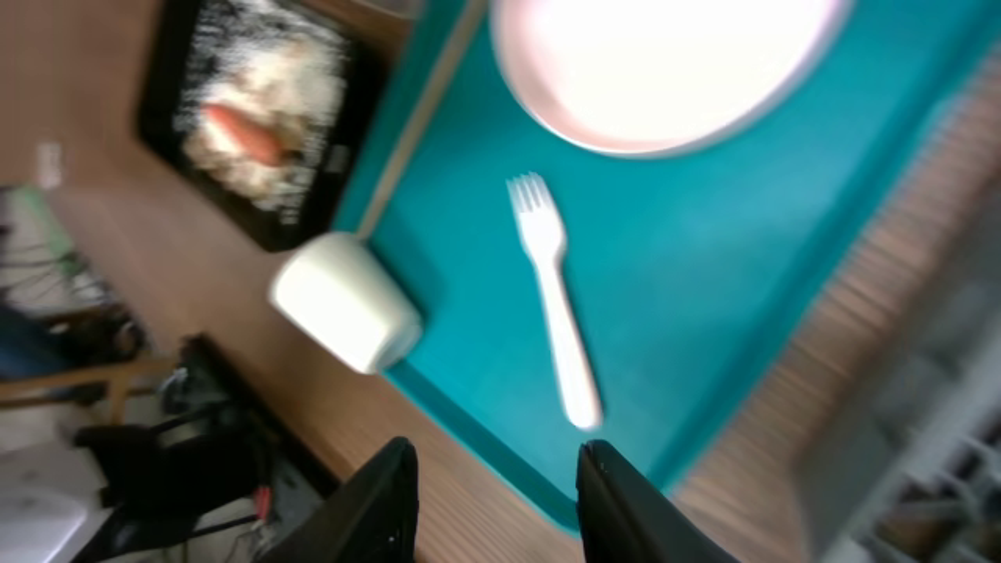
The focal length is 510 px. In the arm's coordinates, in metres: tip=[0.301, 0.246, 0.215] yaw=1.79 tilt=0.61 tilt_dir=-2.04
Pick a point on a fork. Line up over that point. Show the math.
Fork: at (537, 216)
Going straight down, the gripper lands at: (682, 322)
Error right in the image ~ -0.088 m
Error up in the image ~ 0.063 m
Image right, in the arm's axes = (cos(yaw), sin(yaw)) = (cos(1.79), sin(1.79)) = (-0.217, 0.976)
Image up, in the arm's axes = (-sin(yaw), cos(yaw)) = (-0.976, -0.217)
Move = error right * image right + error up * image up = -0.088 * (-0.217, 0.976) + 0.063 * (-0.976, -0.217) = (-0.042, -0.100) m
Target = tip + move = (0.301, 0.246) + (-0.042, -0.100) = (0.259, 0.146) m
Length of the move = sqrt((-0.042)**2 + (-0.100)**2) = 0.108 m
Lined up before moving (within 0.02 m)? 0.108 >= 0.02, so no
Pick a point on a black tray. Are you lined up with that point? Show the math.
Black tray: at (279, 236)
Going straight down, the gripper lands at: (682, 322)
Error right in the image ~ -0.313 m
Error up in the image ~ 0.052 m
Image right, in the arm's axes = (cos(yaw), sin(yaw)) = (cos(1.79), sin(1.79)) = (-0.217, 0.976)
Image up, in the arm's axes = (-sin(yaw), cos(yaw)) = (-0.976, -0.217)
Move = error right * image right + error up * image up = -0.313 * (-0.217, 0.976) + 0.052 * (-0.976, -0.217) = (0.017, -0.317) m
Target = tip + move = (0.301, 0.246) + (0.017, -0.317) = (0.318, -0.071) m
Length of the move = sqrt(0.017**2 + (-0.317)**2) = 0.317 m
Lined up (within 0.02 m)? 0.317 >= 0.02, so no
